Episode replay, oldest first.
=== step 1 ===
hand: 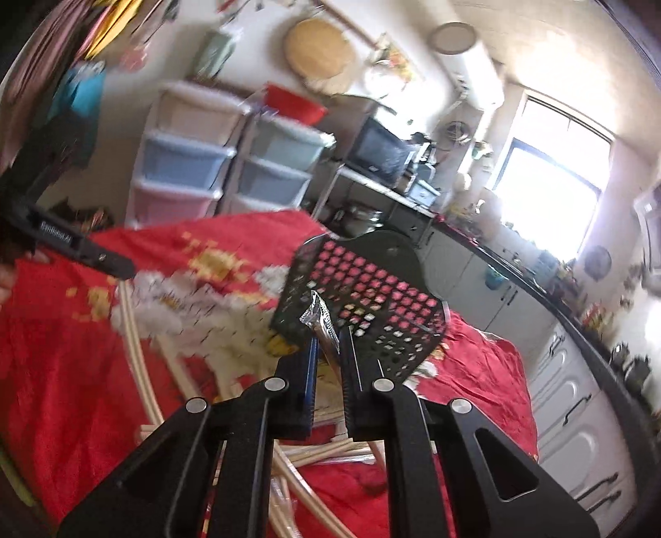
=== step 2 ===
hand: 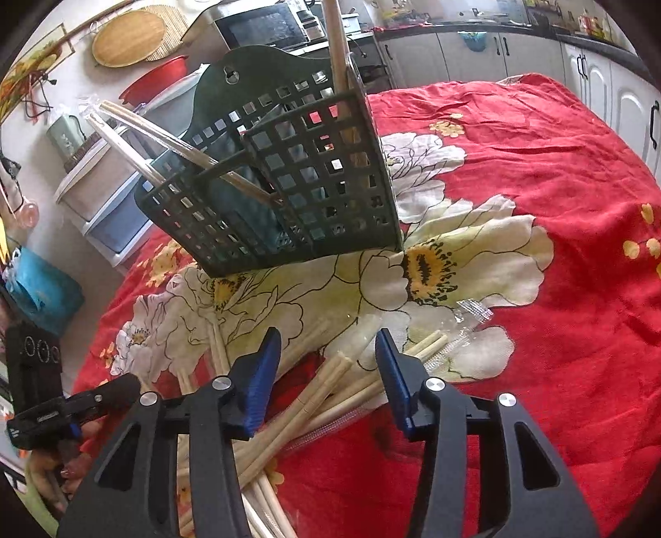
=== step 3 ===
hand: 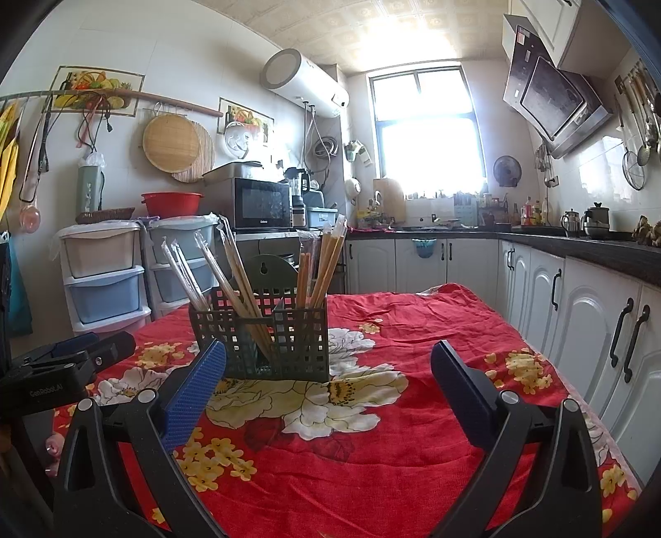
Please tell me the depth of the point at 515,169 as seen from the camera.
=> 176.0 cm
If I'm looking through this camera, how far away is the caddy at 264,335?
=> 28.9 cm
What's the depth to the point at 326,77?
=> 174.8 cm
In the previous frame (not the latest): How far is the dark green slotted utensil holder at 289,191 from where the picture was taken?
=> 13.8 cm
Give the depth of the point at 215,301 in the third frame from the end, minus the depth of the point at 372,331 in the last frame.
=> -16.1 cm
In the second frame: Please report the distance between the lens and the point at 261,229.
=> 17.3 cm
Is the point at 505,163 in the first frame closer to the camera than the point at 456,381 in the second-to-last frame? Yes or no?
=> No
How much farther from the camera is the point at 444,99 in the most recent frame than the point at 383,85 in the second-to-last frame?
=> 69.0 cm
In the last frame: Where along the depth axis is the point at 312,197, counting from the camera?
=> 206.1 cm
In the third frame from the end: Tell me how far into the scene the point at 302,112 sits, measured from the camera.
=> 85.0 cm
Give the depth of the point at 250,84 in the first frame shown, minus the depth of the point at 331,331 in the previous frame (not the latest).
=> 75.1 cm
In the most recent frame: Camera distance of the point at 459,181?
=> 215.9 cm
